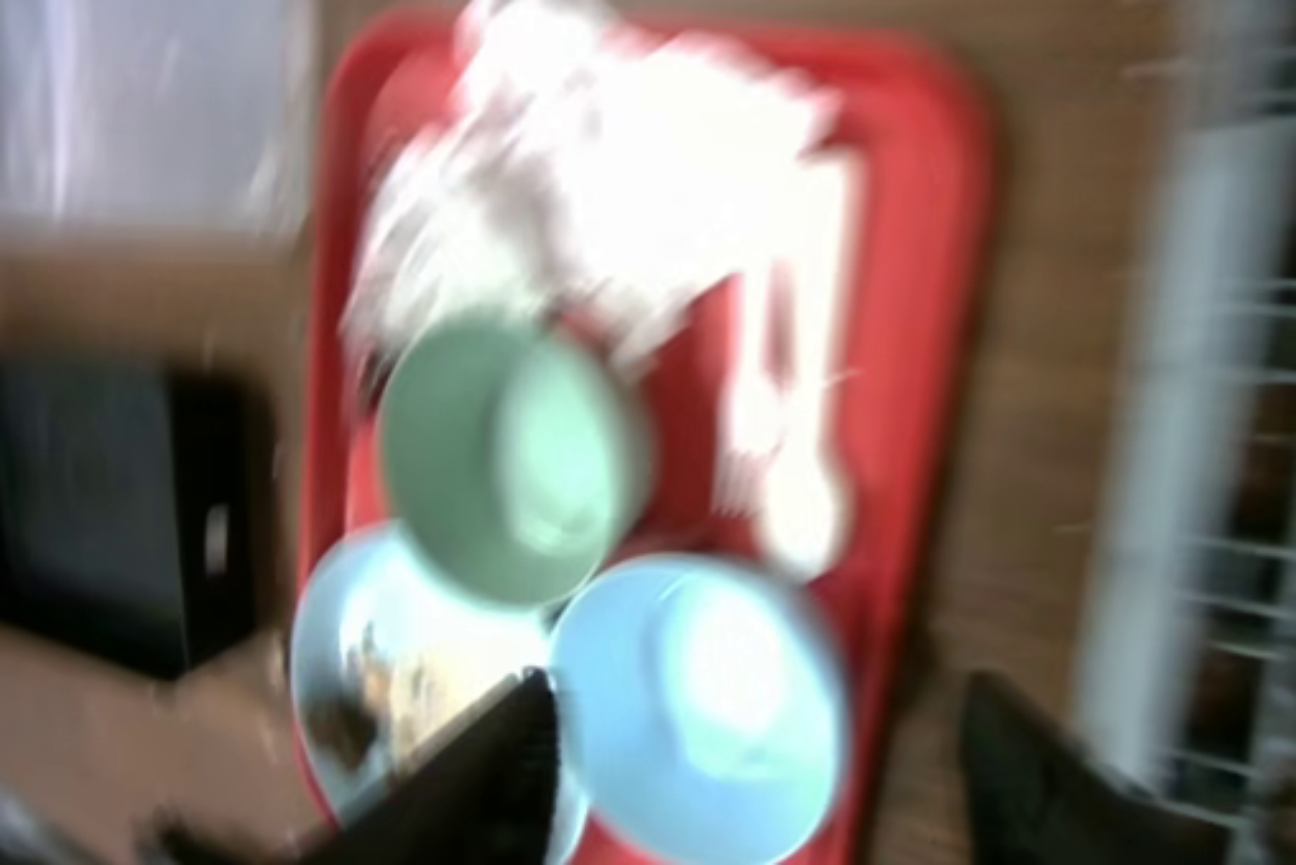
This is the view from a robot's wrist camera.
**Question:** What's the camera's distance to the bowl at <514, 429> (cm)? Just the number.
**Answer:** 37.0

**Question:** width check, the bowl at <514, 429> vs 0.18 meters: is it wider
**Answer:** No.

